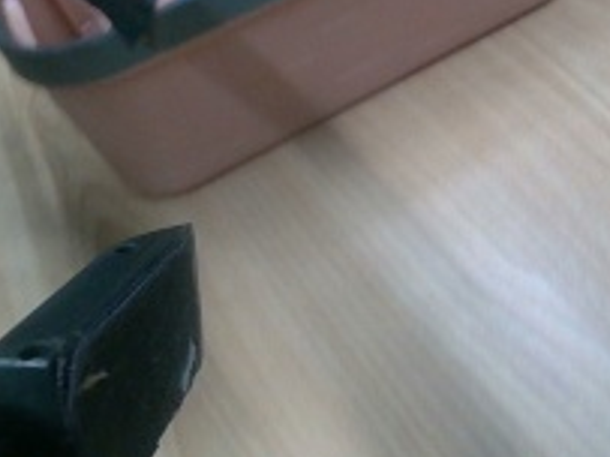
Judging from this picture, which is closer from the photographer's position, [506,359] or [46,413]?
[46,413]

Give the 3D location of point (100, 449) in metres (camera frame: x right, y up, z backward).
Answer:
(-0.021, -0.024, -0.072)

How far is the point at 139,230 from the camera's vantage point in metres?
0.295

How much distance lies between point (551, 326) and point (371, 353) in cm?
6.3

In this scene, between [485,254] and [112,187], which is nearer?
[485,254]

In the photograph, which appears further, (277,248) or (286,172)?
(286,172)

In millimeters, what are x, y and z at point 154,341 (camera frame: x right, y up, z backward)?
(-19, -14, -85)

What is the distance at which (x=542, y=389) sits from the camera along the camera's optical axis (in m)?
0.203

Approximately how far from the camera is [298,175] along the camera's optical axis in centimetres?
29.1

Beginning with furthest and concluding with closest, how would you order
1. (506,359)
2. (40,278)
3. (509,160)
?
1. (40,278)
2. (509,160)
3. (506,359)

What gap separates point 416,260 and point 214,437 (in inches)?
3.78

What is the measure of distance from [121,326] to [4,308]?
9.24 inches

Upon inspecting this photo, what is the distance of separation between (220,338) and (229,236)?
0.159ft

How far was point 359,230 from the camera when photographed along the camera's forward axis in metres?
0.263

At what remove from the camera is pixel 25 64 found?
0.240m

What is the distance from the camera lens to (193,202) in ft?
0.973

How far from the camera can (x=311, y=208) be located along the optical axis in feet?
0.908

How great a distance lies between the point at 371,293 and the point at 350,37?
0.111 meters

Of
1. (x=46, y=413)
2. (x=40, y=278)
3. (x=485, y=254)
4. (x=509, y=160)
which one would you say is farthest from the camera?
(x=40, y=278)

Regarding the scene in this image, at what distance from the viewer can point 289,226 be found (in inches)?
10.80

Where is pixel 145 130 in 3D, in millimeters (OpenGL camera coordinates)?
(-61, 38, -267)

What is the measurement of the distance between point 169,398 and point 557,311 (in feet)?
0.550

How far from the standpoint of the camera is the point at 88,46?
23.0cm
